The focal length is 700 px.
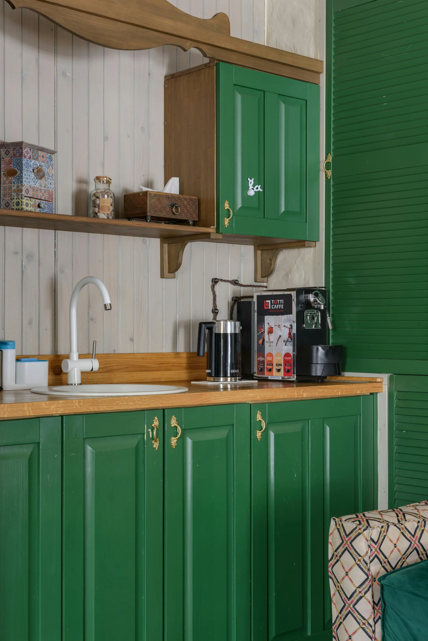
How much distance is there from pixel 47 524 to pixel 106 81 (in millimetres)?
1639

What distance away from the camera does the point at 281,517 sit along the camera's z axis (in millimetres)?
2373

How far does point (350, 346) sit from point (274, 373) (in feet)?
1.09

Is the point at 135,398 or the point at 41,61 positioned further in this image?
the point at 41,61

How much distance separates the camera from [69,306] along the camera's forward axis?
243 centimetres

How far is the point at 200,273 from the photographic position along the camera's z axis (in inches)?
116

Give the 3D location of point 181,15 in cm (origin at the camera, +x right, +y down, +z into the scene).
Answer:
(-11, -108, 248)

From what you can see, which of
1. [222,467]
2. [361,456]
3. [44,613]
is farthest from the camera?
[361,456]

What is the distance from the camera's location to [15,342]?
7.77 feet

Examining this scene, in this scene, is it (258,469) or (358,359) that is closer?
(258,469)

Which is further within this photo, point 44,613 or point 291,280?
point 291,280

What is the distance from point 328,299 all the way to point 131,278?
83 centimetres

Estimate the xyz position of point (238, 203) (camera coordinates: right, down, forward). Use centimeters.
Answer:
(9, -44, 263)

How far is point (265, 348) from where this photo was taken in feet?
9.33

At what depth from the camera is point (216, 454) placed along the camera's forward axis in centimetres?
221

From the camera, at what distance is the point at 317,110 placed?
286 cm

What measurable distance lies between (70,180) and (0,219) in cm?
37

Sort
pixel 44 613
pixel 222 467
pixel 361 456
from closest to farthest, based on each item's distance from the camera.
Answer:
pixel 44 613, pixel 222 467, pixel 361 456

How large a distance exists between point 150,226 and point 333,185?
2.89 feet

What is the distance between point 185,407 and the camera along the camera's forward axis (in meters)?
2.15

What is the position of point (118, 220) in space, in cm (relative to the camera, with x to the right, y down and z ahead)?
(-32, -34, 237)

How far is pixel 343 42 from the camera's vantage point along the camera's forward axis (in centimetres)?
288

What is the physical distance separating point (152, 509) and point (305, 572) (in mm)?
717
